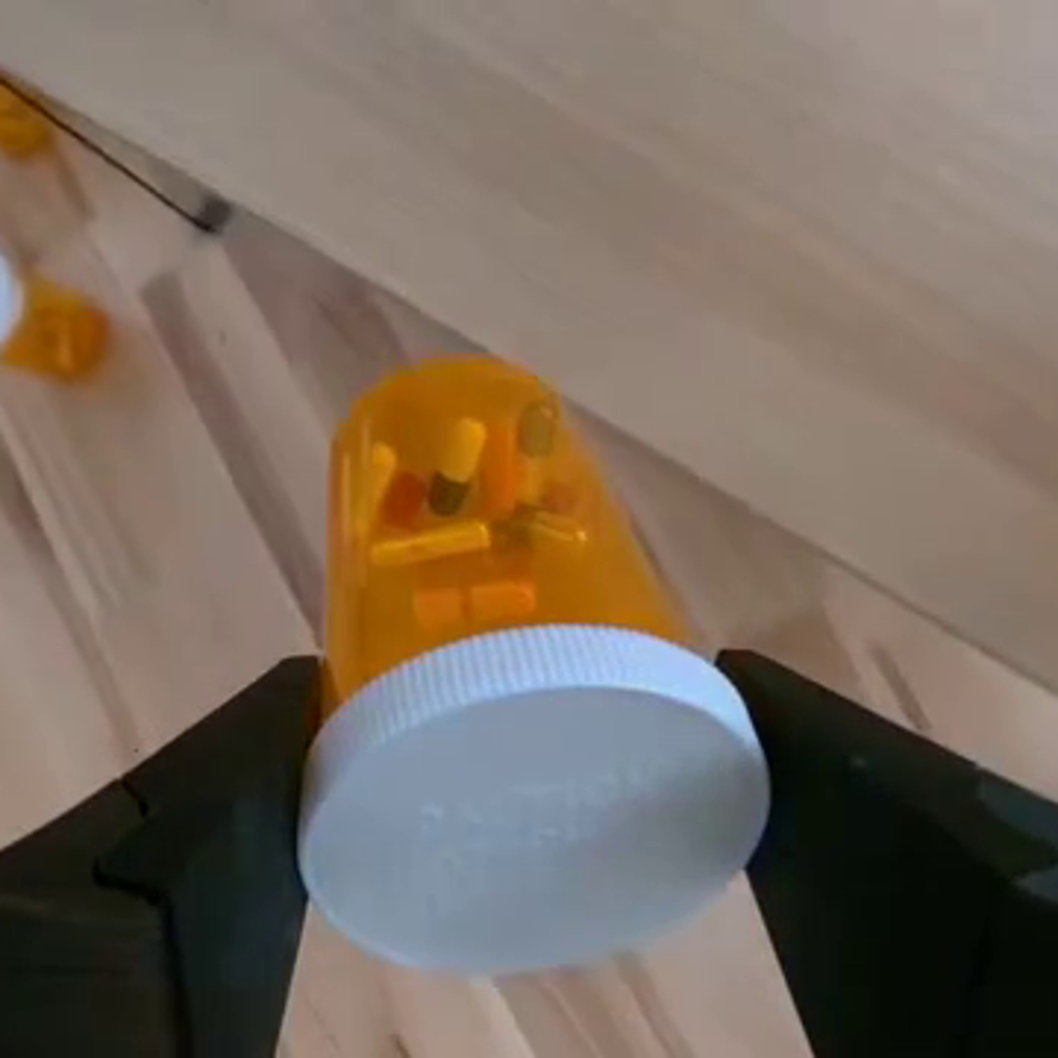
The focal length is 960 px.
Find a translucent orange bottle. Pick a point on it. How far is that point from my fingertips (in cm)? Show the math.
Where the fingertips would meet: at (531, 691), depth ≈ 10.9 cm
Translucent orange bottle: at (533, 789), depth ≈ 8.4 cm
Forward = object depth - fingertip depth = 8.4 - 10.9 = -2.5 cm
Right of the fingertips ≈ -0.2 cm
Down from the fingertips ≈ 0.4 cm
Total distance = √(forward² + right² + down²) = √((-2.5)² + (-0.2)² + 0.4²) = 2.5 cm
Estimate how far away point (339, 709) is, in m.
0.086
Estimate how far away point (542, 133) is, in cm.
21.1
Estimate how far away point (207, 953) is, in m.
0.066
